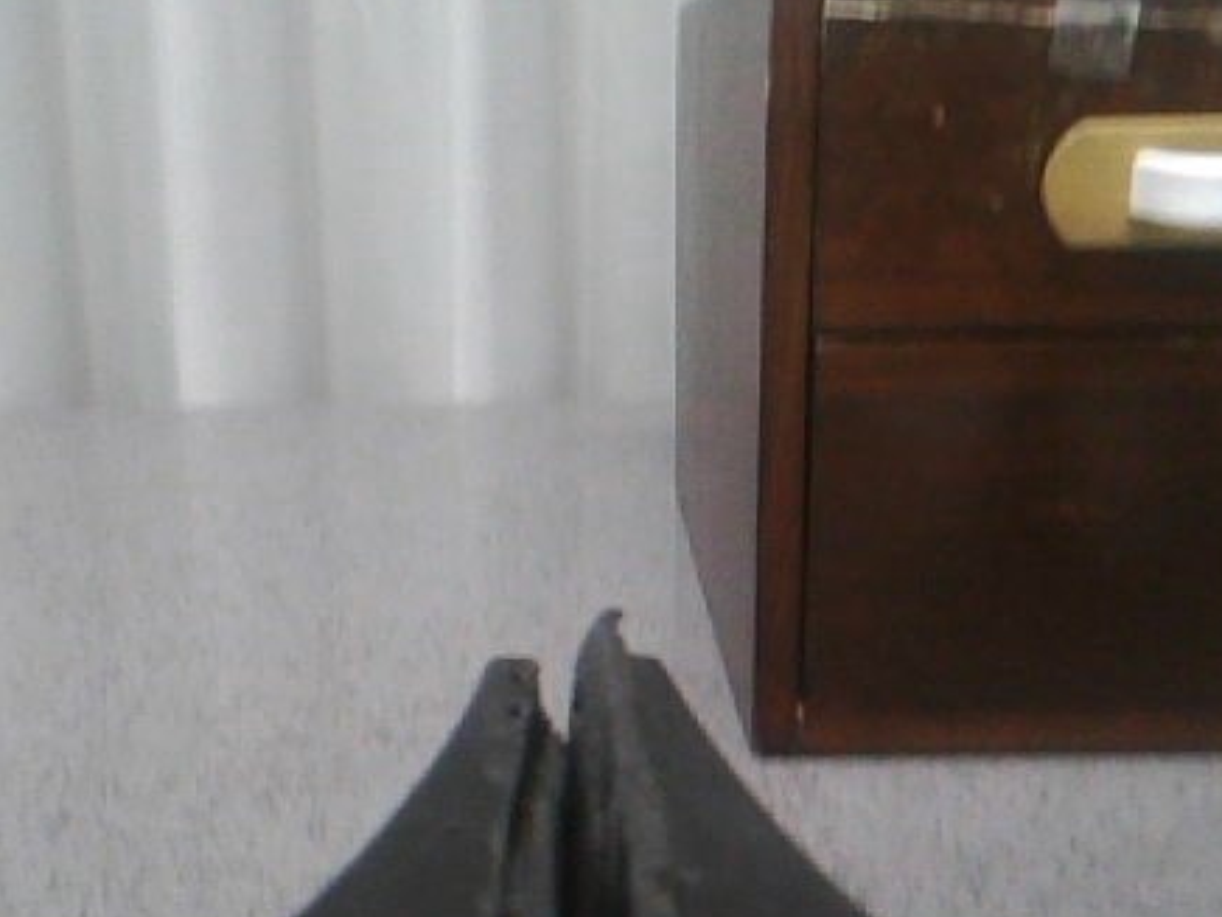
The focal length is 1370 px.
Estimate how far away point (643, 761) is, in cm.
9.9
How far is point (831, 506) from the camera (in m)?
0.357
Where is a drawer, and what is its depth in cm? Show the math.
Pixel: (1158, 539)
Endpoints: (1135, 341), (1137, 745)
Apparent size = sqrt((1137 - 1135)^2 + (745 - 341)^2) = 404 px
True size ≈ 11.0 cm
Depth = focal length * true size / apparent size = 1370 * 11.0 / 404 = 37.3 cm
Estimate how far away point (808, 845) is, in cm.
33.3
